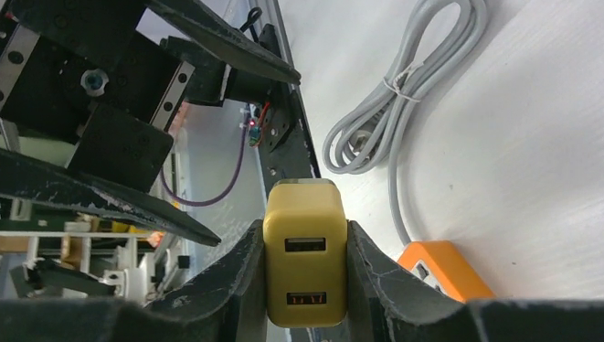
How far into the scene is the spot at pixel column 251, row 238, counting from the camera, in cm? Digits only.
12.0

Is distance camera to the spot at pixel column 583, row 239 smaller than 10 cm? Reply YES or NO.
NO

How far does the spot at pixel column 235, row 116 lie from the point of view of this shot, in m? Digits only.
0.702

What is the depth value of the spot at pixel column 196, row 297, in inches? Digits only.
3.0

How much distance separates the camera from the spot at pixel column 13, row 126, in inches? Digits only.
8.3

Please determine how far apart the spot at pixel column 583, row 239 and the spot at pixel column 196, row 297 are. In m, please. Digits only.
0.220

